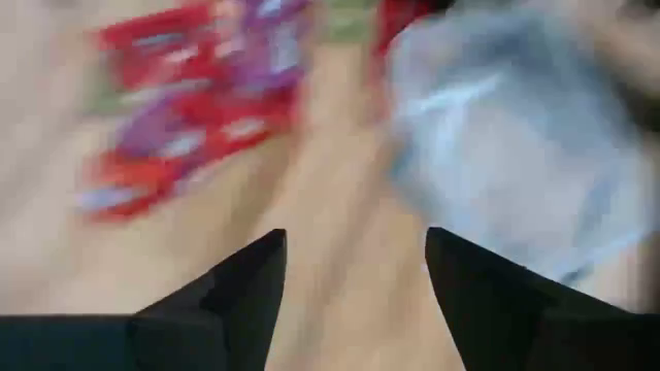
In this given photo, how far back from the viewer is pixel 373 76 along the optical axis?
350 millimetres

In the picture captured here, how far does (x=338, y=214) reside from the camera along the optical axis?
314 millimetres

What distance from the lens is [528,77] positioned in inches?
14.75

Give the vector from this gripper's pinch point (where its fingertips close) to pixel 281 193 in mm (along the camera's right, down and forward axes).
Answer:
(-55, -13, 199)

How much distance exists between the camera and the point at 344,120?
1.098 feet

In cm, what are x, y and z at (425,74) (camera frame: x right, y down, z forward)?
(10.3, -12.0, 35.8)

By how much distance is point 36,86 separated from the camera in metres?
0.29

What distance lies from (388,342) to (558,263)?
0.20m

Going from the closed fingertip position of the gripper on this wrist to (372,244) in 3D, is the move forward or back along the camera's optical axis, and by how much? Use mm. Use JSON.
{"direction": "forward", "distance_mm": 205}

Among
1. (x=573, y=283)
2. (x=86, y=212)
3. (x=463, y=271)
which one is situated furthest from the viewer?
(x=573, y=283)

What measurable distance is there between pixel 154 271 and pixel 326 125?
0.20m

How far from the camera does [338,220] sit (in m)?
0.31

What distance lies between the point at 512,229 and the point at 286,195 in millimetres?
228

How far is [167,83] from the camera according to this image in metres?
0.30

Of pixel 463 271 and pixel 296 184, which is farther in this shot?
pixel 296 184

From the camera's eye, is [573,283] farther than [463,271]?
Yes

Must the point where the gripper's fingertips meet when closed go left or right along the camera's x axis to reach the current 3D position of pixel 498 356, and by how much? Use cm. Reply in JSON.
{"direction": "right", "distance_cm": 2.5}

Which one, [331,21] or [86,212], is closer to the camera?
[86,212]

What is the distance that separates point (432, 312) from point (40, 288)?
32.9cm

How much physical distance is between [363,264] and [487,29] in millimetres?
302

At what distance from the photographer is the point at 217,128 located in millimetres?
301

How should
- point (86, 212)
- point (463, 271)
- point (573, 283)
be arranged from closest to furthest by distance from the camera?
point (463, 271) < point (86, 212) < point (573, 283)

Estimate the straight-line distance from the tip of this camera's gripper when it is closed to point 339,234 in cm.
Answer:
20.3

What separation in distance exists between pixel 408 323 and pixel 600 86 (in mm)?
356

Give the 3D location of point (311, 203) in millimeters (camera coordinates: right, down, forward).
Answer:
(-16, 16, 312)

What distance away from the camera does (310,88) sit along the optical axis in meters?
0.34

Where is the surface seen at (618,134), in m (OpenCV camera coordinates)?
(0.332, -0.060, 0.380)
